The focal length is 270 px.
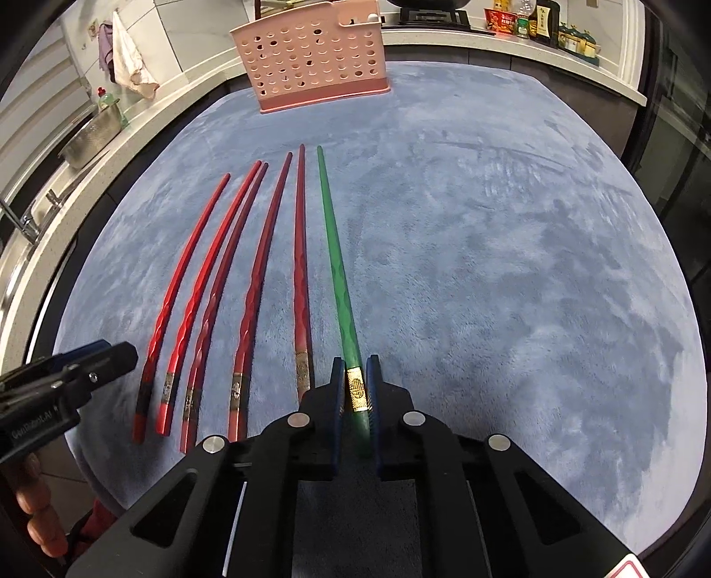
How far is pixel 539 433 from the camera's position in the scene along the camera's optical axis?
9.4 cm

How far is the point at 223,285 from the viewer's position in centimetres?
16.4

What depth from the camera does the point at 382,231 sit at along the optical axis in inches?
6.45

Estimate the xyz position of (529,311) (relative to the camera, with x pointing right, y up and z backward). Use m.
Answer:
(0.089, -0.007, -0.124)

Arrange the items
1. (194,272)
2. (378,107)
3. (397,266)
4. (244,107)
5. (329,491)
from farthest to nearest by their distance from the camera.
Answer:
(244,107)
(378,107)
(194,272)
(397,266)
(329,491)

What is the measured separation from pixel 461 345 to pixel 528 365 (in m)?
0.036

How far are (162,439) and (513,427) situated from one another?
191 mm

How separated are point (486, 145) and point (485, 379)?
200 mm

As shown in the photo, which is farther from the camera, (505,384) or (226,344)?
(226,344)

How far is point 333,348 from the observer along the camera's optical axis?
0.438 feet

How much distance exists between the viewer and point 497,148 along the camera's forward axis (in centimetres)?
19.4

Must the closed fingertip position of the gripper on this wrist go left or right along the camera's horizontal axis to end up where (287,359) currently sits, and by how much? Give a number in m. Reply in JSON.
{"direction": "left", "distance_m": 0.037}

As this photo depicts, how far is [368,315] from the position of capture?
139 millimetres

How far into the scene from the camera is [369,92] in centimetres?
28.4

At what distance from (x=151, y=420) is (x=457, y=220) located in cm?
23.4

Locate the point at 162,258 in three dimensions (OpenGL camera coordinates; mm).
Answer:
(-170, 36, -195)

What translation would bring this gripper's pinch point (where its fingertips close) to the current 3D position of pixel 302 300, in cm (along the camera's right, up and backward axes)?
(-3.0, 3.6, -1.7)

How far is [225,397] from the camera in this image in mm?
128

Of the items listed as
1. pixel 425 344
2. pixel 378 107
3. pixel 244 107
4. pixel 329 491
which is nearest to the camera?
pixel 329 491

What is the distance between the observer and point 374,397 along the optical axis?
92 mm

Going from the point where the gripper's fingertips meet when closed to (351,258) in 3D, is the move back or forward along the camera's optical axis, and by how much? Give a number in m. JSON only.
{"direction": "forward", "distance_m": 0.029}

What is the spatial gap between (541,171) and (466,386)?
19.0 centimetres

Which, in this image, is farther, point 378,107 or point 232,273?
point 378,107

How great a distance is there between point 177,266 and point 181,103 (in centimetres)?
56.3

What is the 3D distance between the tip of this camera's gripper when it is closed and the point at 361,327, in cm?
2.4

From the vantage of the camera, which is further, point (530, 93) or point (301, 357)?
point (530, 93)

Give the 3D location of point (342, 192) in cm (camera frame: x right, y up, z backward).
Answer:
(-1.1, 7.7, -18.8)
